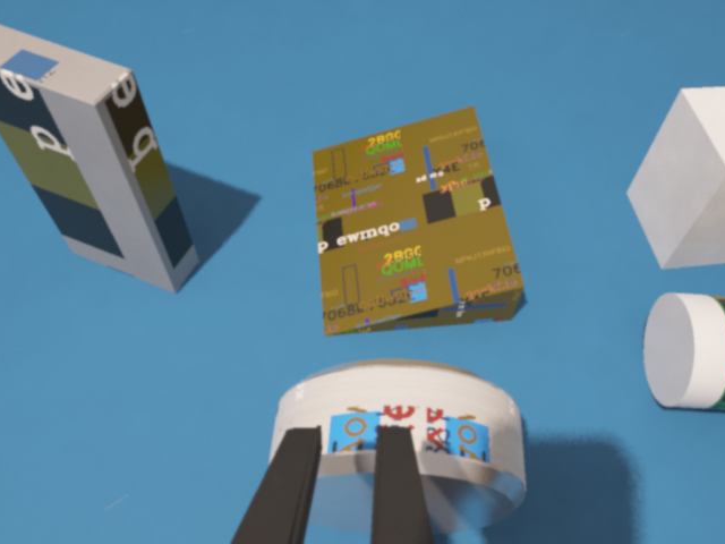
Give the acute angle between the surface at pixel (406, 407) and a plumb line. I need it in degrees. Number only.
88
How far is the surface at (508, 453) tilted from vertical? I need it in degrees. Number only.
40
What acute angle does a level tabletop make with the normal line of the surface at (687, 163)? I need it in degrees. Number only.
0
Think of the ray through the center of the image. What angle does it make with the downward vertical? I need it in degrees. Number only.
35
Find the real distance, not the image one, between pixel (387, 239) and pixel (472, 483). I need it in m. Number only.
0.151
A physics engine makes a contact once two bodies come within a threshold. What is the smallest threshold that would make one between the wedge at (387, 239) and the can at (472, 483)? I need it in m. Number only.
0.052
